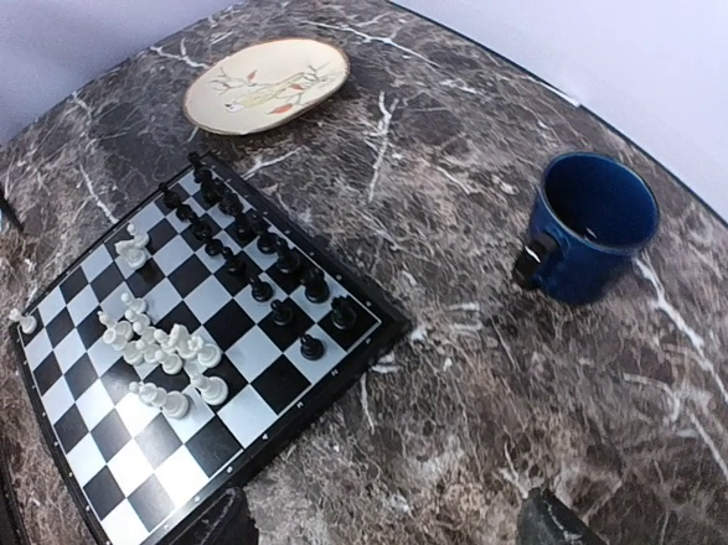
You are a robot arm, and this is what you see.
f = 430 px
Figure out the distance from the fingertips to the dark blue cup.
299 mm

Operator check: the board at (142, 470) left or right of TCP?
left

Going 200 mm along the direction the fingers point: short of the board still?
no

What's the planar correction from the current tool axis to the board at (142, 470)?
left 173 mm and down 130 mm

